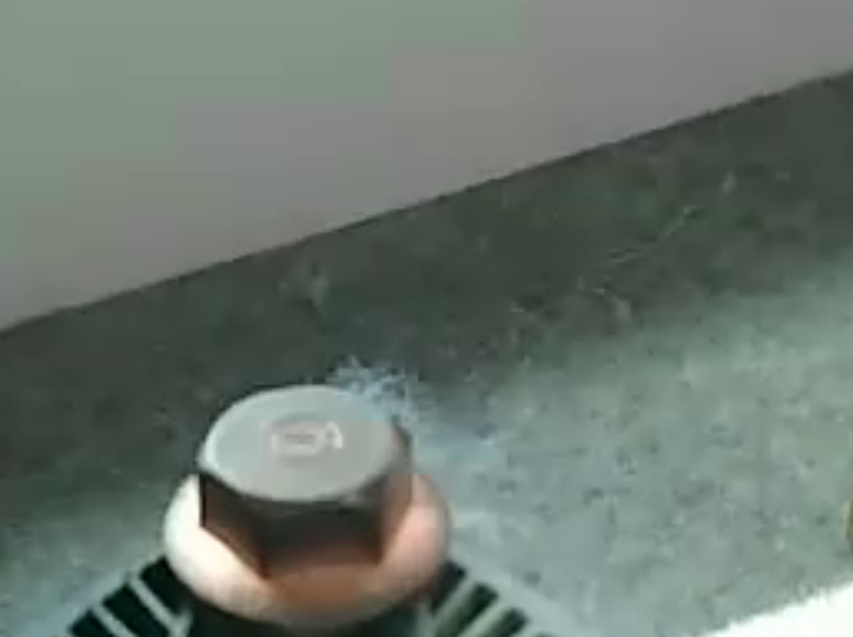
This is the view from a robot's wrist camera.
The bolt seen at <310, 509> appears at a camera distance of 11.3 centimetres.
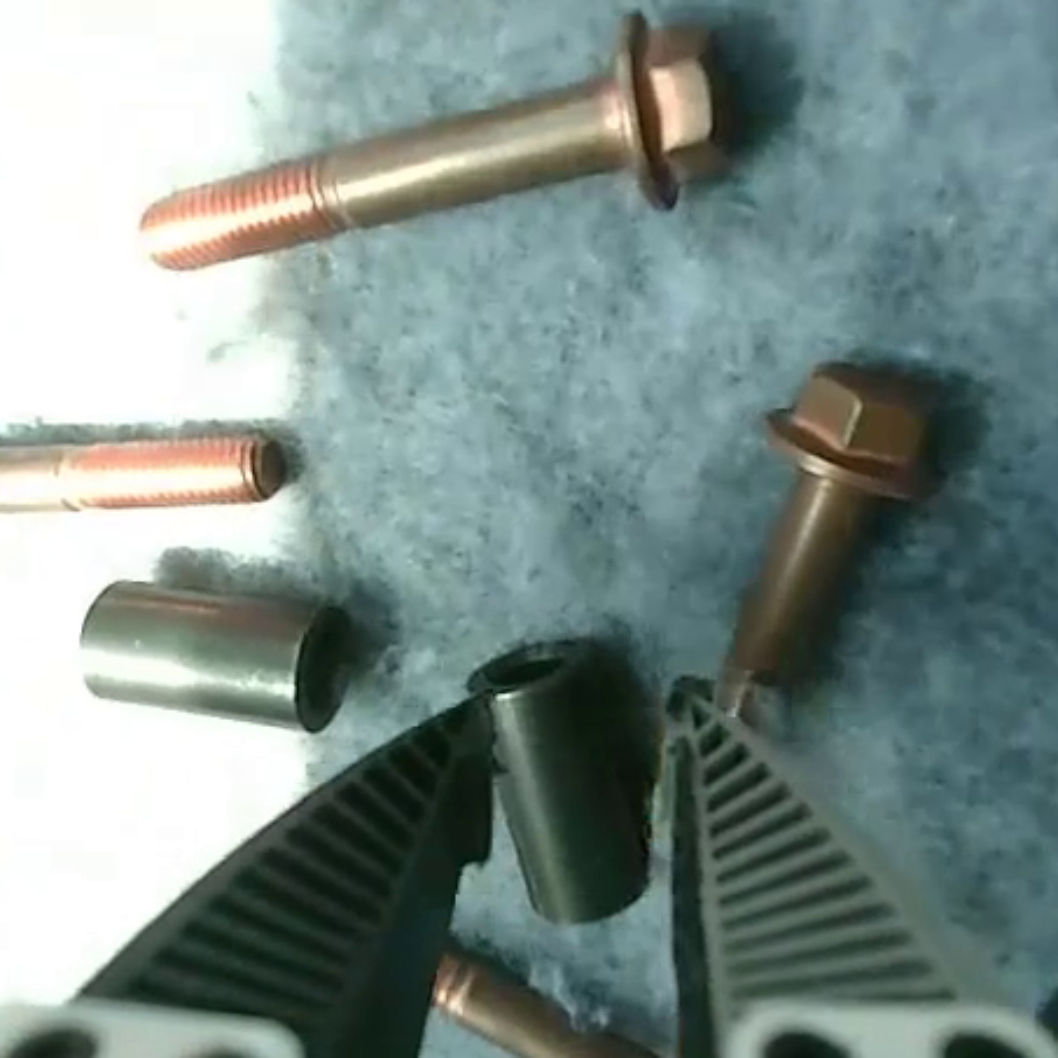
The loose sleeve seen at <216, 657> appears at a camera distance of 14.1 centimetres.
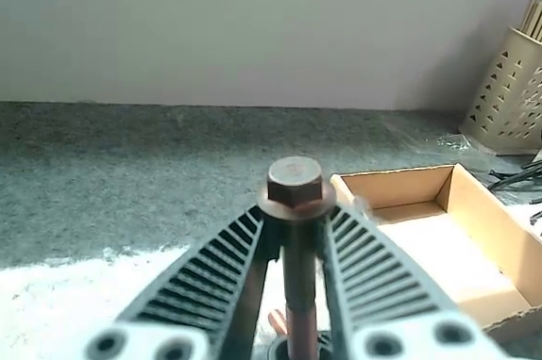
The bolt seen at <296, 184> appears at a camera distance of 11.5 centimetres.
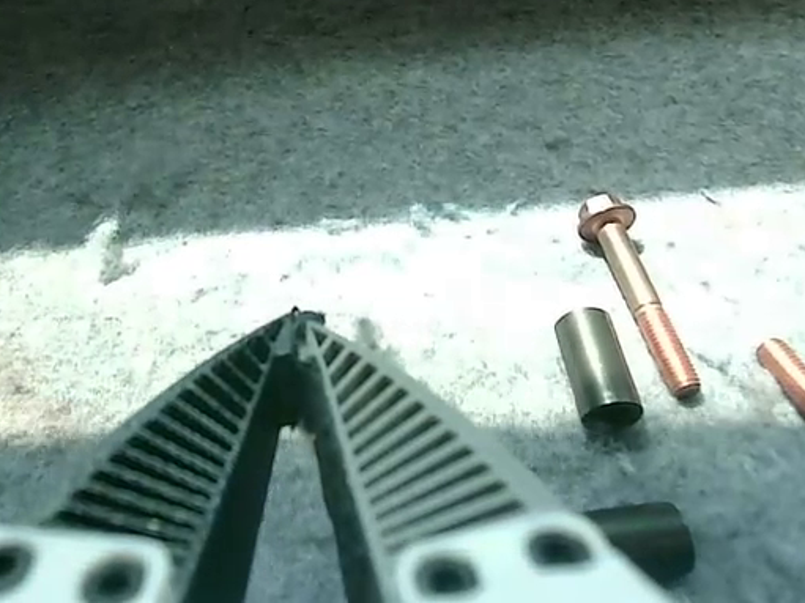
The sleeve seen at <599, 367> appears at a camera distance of 21.1 centimetres.
